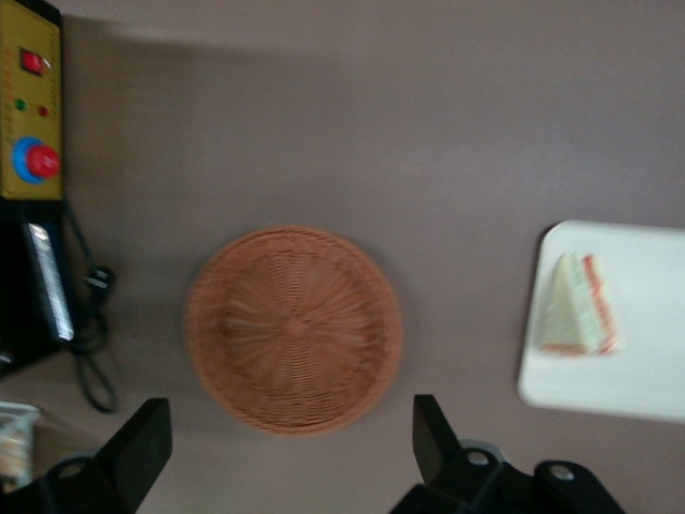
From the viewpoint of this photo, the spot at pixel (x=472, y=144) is fifty-six centimetres away.
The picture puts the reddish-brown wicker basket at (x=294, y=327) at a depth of sixty centimetres.
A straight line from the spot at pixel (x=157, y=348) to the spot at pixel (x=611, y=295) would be sixty-seven centimetres long.
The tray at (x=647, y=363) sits fifty-nine centimetres from the camera.
